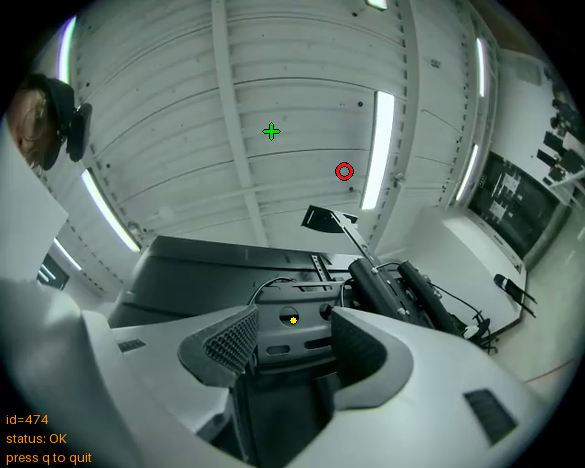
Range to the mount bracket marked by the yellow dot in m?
0.27
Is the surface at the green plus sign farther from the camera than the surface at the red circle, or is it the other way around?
surface at the red circle
